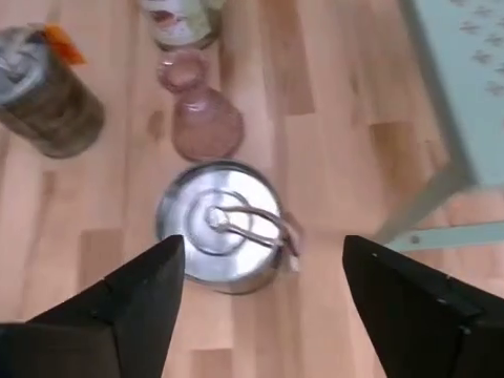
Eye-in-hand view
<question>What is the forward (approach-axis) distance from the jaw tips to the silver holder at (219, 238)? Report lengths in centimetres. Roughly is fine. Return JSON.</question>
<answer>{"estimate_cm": 8}</answer>
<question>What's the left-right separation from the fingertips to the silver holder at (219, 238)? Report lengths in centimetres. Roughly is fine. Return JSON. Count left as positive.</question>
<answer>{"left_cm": 2}</answer>
